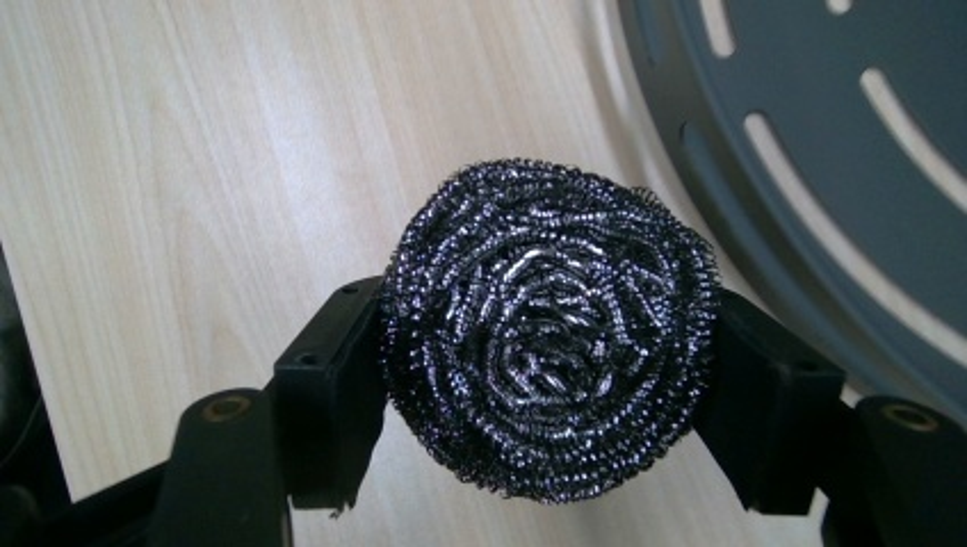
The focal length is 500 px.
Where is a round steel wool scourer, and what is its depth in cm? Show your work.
Pixel: (548, 297)
Opposite edges: (381, 303), (707, 361)
Span in the image = sqrt((707 - 381)^2 + (361 - 303)^2) = 331 px
True span ≈ 4.6 cm
Distance from the camera = focal length * true span / span in the image = 500 * 4.6 / 331 = 6.9 cm
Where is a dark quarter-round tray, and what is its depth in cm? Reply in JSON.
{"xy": [803, 92], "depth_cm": 16.4}
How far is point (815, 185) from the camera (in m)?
0.163
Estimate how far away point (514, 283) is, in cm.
6.5
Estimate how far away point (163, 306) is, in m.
0.175
